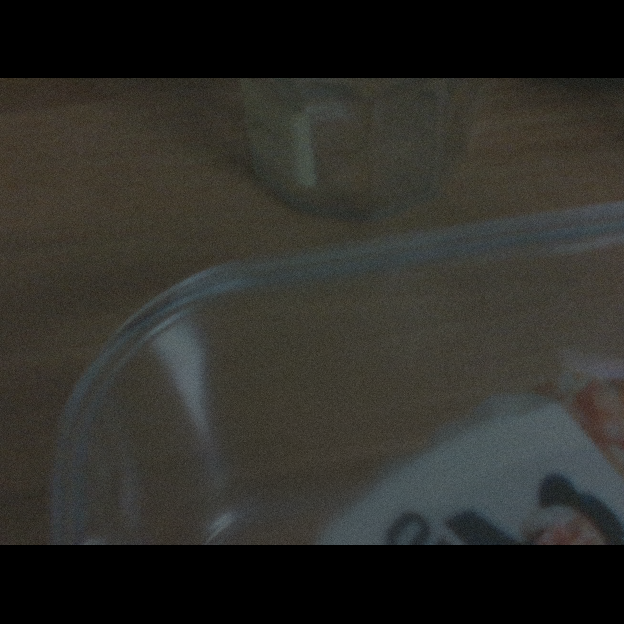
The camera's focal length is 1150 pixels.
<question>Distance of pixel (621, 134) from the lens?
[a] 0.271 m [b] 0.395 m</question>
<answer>[b] 0.395 m</answer>
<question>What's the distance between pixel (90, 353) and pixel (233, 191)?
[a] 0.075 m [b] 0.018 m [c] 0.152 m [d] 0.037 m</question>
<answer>[a] 0.075 m</answer>
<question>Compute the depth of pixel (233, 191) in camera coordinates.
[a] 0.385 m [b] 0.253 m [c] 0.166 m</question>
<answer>[a] 0.385 m</answer>
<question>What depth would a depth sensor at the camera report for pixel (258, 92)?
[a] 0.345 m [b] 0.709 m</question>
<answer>[a] 0.345 m</answer>
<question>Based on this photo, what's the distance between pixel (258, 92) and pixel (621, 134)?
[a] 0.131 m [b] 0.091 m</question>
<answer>[a] 0.131 m</answer>
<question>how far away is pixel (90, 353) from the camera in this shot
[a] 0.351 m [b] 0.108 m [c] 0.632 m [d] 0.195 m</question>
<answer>[a] 0.351 m</answer>
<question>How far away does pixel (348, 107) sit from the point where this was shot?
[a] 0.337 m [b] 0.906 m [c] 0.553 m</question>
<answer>[a] 0.337 m</answer>
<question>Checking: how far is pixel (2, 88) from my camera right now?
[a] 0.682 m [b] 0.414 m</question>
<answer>[b] 0.414 m</answer>
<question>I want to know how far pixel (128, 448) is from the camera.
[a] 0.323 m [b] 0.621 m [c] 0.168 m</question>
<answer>[a] 0.323 m</answer>
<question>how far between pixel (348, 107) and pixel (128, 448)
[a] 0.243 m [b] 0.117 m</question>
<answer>[b] 0.117 m</answer>
